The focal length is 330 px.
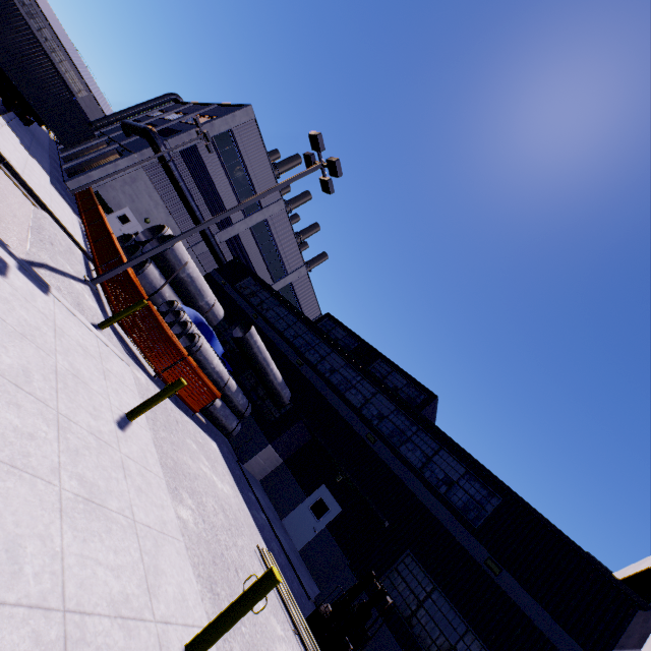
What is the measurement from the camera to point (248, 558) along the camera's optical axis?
26.2ft

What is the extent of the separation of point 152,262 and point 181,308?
286cm

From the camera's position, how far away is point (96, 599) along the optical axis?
3000mm

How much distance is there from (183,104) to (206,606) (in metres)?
49.8

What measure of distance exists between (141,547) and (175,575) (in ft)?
2.30

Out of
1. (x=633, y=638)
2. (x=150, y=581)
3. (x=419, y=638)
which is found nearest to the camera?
(x=150, y=581)

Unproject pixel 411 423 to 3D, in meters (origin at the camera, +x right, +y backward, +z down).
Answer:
(3.91, -14.80, 4.46)

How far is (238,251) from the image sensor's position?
3231cm

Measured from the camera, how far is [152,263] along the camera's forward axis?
53.0ft

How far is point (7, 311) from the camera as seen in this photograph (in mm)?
4785

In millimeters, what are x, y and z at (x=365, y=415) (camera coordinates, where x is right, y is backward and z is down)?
(1929, -15625, 4321)

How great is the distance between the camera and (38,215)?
10.9 metres

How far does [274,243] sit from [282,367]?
753 inches

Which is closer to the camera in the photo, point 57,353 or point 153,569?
point 153,569

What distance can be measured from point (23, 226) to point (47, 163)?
15.4 m

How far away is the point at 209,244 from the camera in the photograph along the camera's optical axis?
94.8ft

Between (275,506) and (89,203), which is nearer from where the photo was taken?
(275,506)

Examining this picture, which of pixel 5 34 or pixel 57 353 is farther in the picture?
pixel 5 34

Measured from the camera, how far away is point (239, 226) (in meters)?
30.9

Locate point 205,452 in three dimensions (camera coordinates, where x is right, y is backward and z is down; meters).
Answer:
(-3.98, -10.83, 4.21)

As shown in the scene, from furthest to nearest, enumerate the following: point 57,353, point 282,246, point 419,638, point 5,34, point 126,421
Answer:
point 282,246, point 5,34, point 419,638, point 126,421, point 57,353

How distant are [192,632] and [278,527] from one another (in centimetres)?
1048

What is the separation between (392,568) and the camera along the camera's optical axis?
11.2 m
